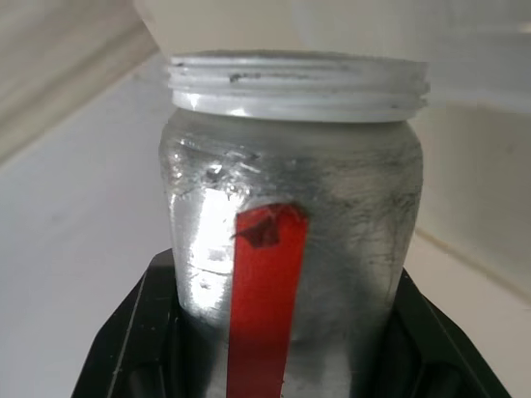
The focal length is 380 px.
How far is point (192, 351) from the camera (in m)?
0.069
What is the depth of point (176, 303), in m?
0.071
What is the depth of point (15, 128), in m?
0.854
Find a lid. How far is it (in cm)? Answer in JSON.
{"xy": [282, 86], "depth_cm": 5.3}
